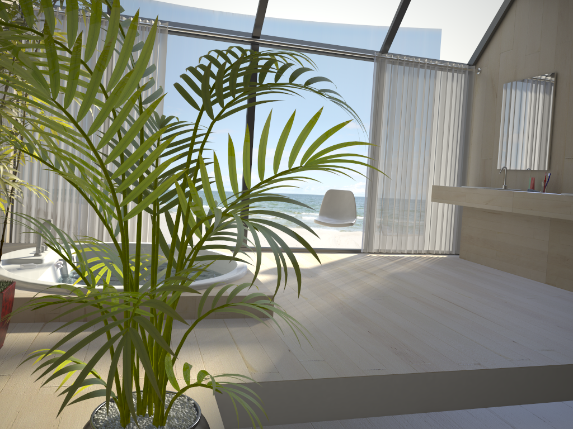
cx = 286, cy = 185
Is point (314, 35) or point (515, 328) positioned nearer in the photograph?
point (515, 328)

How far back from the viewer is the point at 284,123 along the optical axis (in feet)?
50.3

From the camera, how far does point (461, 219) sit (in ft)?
17.9

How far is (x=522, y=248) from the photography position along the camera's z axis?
450 cm

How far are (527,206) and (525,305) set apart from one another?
887 mm

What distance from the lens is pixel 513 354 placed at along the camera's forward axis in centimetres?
239

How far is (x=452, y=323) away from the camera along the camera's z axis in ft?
9.39

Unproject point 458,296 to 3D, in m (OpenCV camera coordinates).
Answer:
(1.23, 0.80, 3.55)

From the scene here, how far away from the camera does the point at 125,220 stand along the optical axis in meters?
1.06

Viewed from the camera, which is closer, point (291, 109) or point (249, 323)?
point (249, 323)

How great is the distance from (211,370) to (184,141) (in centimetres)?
107

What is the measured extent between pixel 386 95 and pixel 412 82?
1.02 feet

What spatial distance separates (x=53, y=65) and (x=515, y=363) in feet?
7.53

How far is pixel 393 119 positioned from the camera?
16.9 feet

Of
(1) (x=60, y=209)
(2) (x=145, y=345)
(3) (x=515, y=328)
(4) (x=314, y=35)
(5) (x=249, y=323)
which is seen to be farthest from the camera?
(4) (x=314, y=35)

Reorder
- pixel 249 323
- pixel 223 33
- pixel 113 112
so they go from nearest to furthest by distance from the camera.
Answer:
pixel 113 112 → pixel 249 323 → pixel 223 33

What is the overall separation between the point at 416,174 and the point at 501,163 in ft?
2.77

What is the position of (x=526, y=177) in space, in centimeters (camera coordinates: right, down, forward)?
(227, -7, 468)

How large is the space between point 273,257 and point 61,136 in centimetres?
217

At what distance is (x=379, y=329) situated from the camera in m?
2.66

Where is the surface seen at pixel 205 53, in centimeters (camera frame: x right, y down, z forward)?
(-244, -393, 1484)

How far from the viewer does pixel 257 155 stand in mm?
15265
